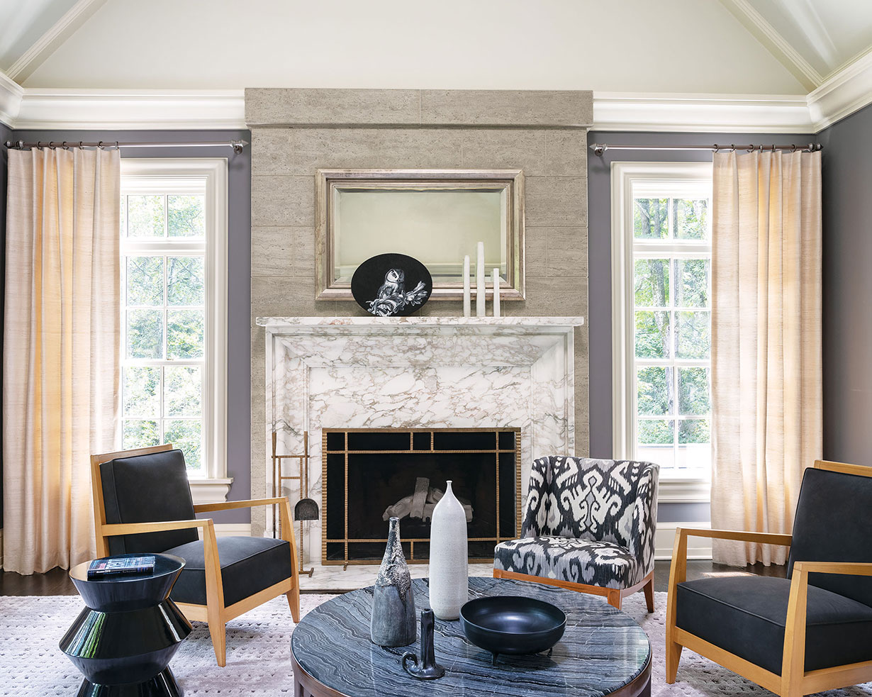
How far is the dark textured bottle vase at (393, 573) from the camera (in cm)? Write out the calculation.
Opposite edges: (393, 516), (393, 646)
Physical span ≈ 35.0 cm
Span in pixels = 646 - 516 = 130 px
Focal length ≈ 620 px
Distance from the camera = focal length · physical span / span in pixels = 620 · 35.0 / 130 = 166.9 cm
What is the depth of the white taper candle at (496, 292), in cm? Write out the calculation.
Opposite edges: (496, 267), (497, 317)
Physical span ≈ 28.1 cm
Span in pixels = √((497 - 496)² + (317 - 267)²) = 50 px
Distance from the camera = focal length · physical span / span in pixels = 620 · 28.1 / 50 = 348.4 cm
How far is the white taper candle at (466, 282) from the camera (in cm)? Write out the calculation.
Opposite edges: (466, 255), (466, 317)
Physical span ≈ 34.6 cm
Span in pixels = 317 - 255 = 62 px
Distance from the camera = focal length · physical span / span in pixels = 620 · 34.6 / 62 = 346.0 cm
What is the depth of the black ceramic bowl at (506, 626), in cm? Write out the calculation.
Opposite edges: (465, 634), (564, 613)
Physical span ≈ 28.2 cm
Span in pixels = √((564 - 465)² + (634 - 613)²) = 101 px
Distance from the camera = focal length · physical span / span in pixels = 620 · 28.2 / 101 = 173.1 cm
